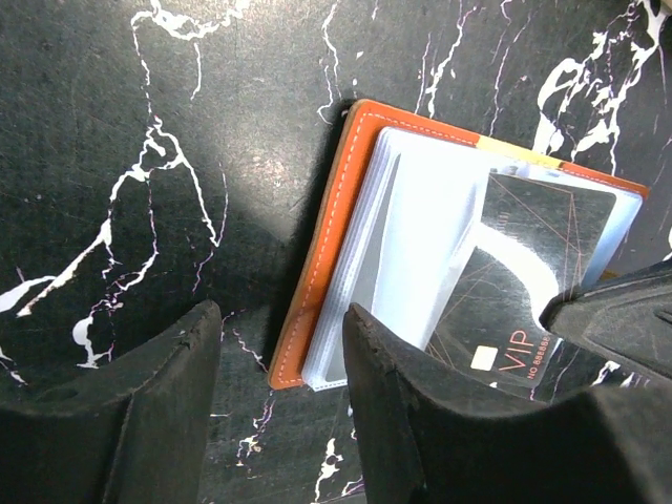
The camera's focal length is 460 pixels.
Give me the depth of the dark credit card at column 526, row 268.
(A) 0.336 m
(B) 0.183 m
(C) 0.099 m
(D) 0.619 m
(B)
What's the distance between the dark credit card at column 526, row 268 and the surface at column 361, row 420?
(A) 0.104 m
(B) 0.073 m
(A)
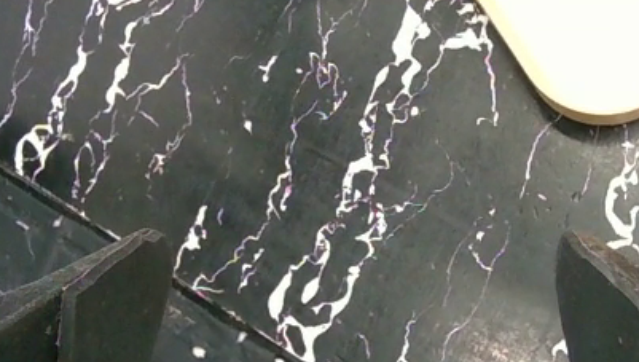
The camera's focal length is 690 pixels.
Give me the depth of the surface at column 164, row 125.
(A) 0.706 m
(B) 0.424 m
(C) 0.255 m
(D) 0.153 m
(B)
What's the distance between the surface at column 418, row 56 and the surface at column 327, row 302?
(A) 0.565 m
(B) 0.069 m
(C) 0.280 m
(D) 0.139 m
(D)
